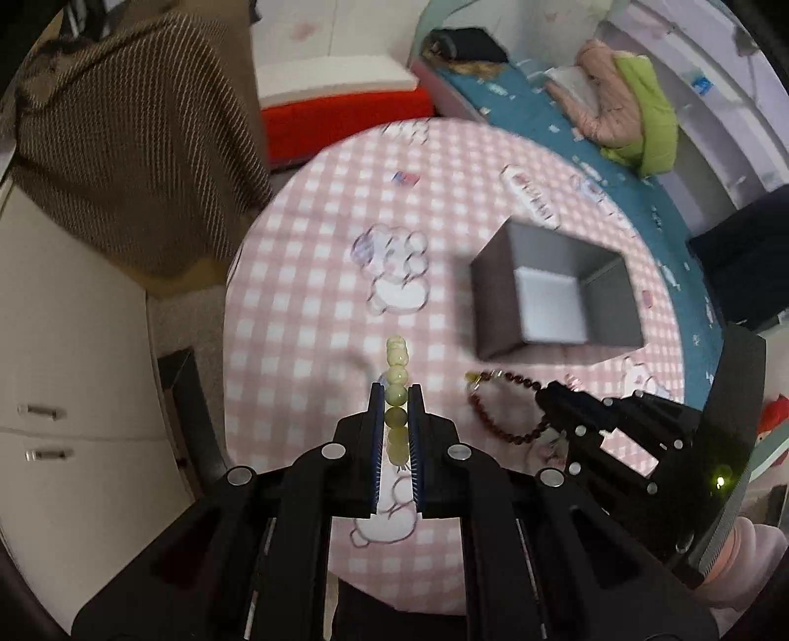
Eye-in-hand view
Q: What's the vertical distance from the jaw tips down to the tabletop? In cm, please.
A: 8.2 centimetres.
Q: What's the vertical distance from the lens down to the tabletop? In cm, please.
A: 21.4 centimetres.
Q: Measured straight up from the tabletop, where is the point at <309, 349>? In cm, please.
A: 0.0 centimetres.
